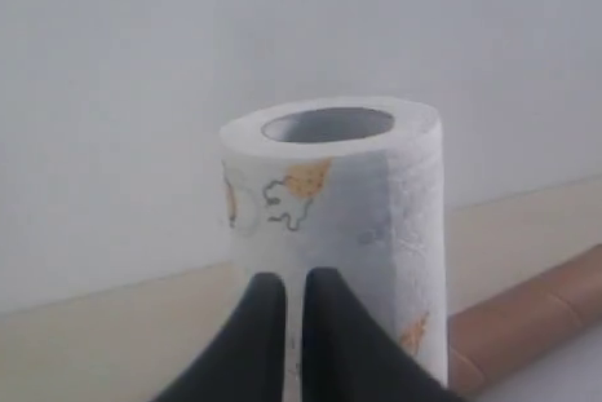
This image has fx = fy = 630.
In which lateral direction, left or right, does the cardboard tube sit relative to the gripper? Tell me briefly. Right!
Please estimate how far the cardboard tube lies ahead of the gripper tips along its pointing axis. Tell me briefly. 0.280 m ahead.
